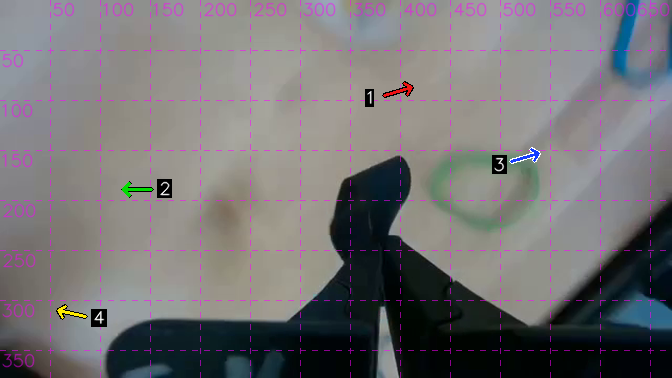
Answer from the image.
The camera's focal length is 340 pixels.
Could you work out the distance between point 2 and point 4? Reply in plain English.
Point 2 and point 4 sit about 10.6 cm from each other.

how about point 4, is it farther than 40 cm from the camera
No

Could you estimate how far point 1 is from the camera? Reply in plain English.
Point 1 lies at roughly 21.1 cm from the camera.

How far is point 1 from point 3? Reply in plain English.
The distance from point 1 to point 3 is 9.1 cm.

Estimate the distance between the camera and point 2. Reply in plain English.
The distance between the camera and point 2 comes out to 22.8 cm.

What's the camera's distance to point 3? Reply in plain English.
From the viewpoint of this photo, point 3 is 21.4 cm away.

